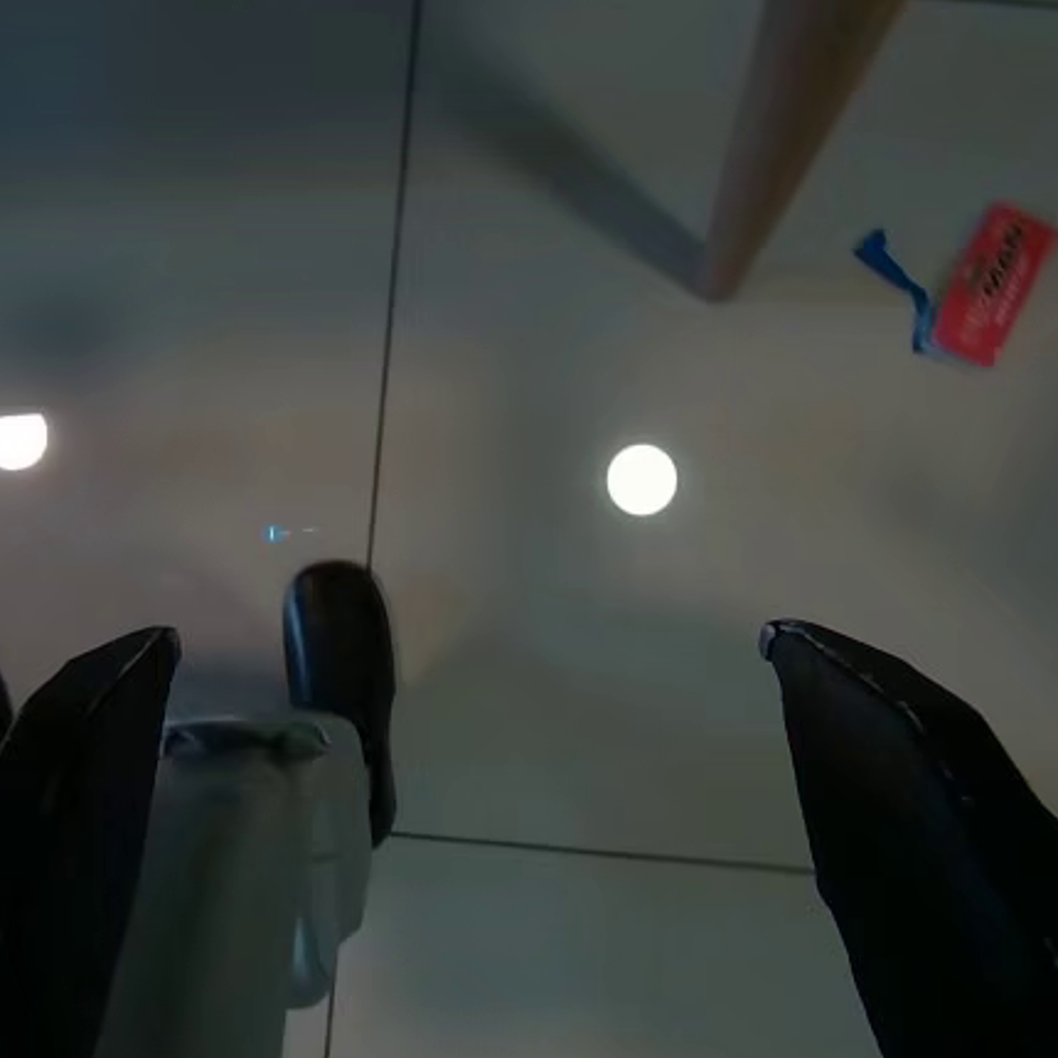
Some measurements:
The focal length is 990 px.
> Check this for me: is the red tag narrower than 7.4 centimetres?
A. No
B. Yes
B
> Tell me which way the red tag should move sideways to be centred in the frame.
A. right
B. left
B
